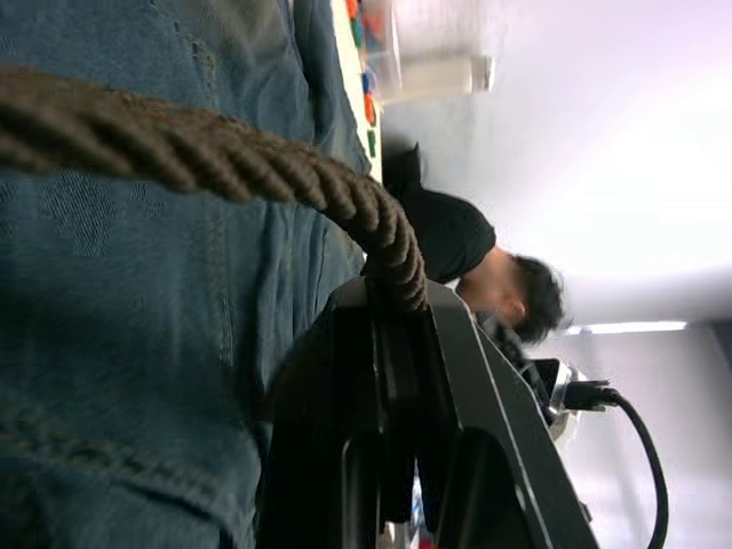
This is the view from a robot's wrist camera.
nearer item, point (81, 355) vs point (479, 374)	point (479, 374)
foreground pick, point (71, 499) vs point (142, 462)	point (71, 499)
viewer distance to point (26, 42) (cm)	11.8
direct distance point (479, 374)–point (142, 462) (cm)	11.8
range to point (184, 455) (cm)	15.5
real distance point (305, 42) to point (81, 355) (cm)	27.2
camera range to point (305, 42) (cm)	31.9
